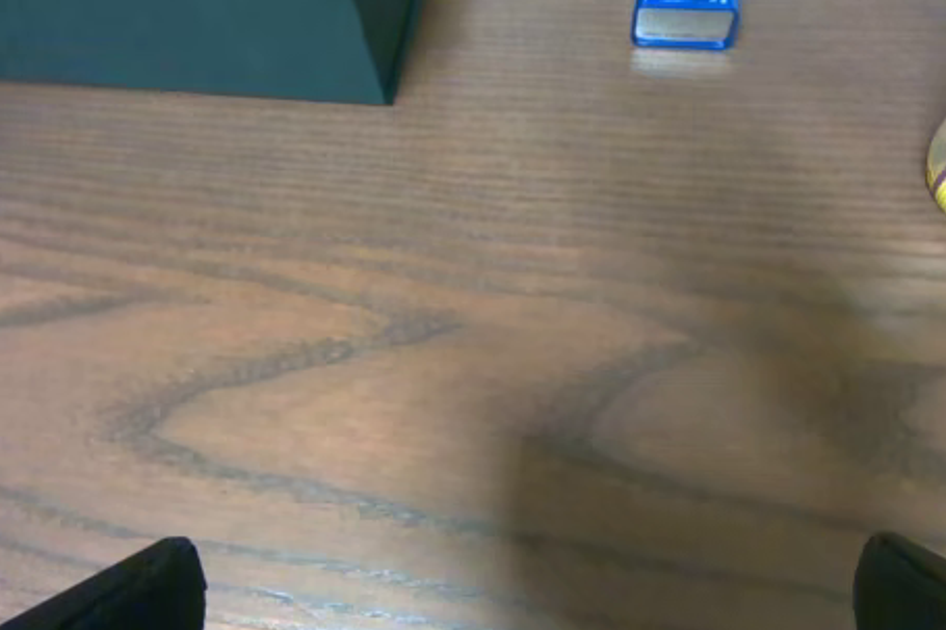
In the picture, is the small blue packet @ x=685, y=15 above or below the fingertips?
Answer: In the picture, the small blue packet @ x=685, y=15 is above the fingertips.
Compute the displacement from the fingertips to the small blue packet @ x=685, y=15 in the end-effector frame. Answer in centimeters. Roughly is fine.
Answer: The small blue packet @ x=685, y=15 is 6 cm to the right, 8 cm up and 21 cm forward.
